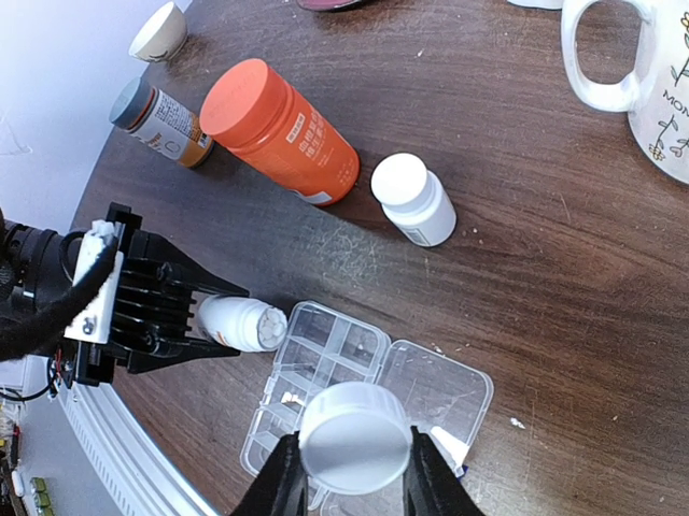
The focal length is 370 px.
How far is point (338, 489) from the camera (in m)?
0.082
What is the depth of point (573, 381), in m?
0.159
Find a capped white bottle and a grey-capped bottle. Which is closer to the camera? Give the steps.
Capped white bottle: at (416, 199), depth ≈ 16.8 cm
Grey-capped bottle: at (162, 119), depth ≈ 29.7 cm
Depths: 16.8 < 29.7
Answer: capped white bottle
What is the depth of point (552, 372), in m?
0.165
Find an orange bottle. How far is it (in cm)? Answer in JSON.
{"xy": [280, 129], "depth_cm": 18.7}
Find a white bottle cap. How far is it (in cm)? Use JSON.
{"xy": [356, 436], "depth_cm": 8.1}
